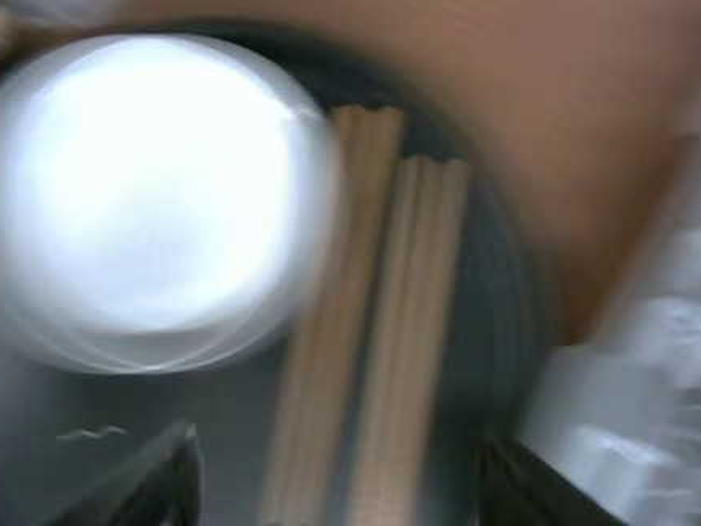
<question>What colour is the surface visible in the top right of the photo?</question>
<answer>Brown</answer>
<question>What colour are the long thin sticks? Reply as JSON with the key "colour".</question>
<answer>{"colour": "light brown"}</answer>
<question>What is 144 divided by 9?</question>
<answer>16</answer>
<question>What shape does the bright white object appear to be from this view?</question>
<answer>It appears round.</answer>
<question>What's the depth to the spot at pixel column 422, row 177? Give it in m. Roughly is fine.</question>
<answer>0.31</answer>
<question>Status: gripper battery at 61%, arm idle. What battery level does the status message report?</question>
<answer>The gripper battery is at 61%.</answer>
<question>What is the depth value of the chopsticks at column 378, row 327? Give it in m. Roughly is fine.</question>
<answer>0.30</answer>
